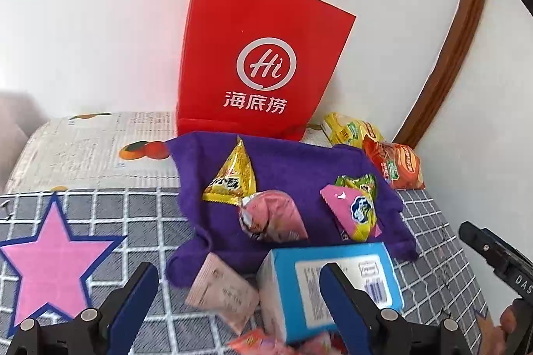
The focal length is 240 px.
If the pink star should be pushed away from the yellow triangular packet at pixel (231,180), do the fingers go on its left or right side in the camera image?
Right

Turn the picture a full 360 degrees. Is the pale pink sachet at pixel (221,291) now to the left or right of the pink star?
Right

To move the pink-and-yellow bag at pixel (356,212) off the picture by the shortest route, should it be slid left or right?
Right

